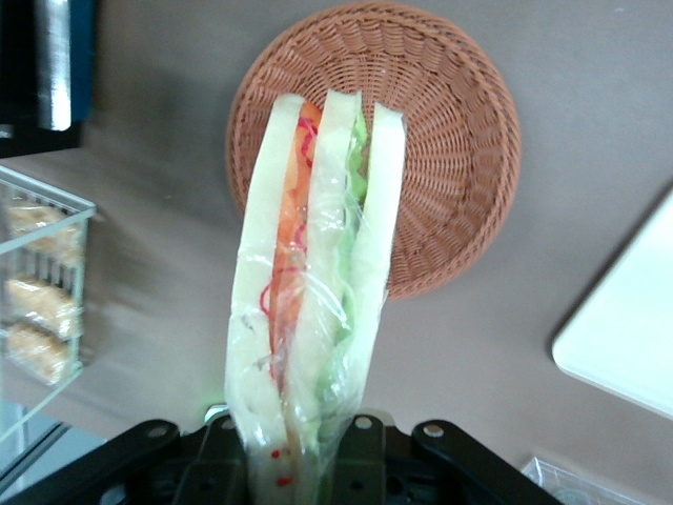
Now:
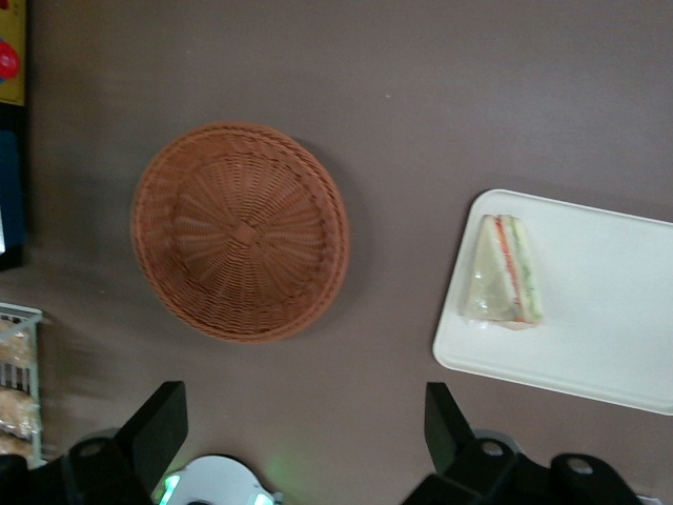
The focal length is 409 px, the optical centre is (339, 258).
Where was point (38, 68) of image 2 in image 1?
out of view
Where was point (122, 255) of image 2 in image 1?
[202, 157]
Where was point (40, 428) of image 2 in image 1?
[80, 332]
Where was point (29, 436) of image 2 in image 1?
[69, 338]
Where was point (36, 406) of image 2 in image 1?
[79, 310]
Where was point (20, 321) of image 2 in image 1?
[71, 212]
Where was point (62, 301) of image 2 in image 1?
[120, 198]
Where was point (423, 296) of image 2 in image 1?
[562, 283]
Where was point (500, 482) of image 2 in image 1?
on the gripper
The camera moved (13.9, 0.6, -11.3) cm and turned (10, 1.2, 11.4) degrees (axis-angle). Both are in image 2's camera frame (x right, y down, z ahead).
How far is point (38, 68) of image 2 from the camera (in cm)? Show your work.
In image 1: out of view, so can't triangulate
Depth: about 55.5 cm
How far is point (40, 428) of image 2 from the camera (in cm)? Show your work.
In image 1: (80, 332)
Lens distortion: small
Corrected for the turn = (80, 332) rotated by (-10, -1.2, -11.4) degrees = (80, 466)
Parallax in x = 80 - 40 = 40 px
Pixels from centre = 80 - 339 = -259 px
Depth = (focal length * move right - pixels from centre * move ahead) / parallax = (409 * 13.9 - (-259) * (-11.3)) / 40 = (5685.1 - 2926.7) / 40 = 2758.4 / 40 = 69.0 cm
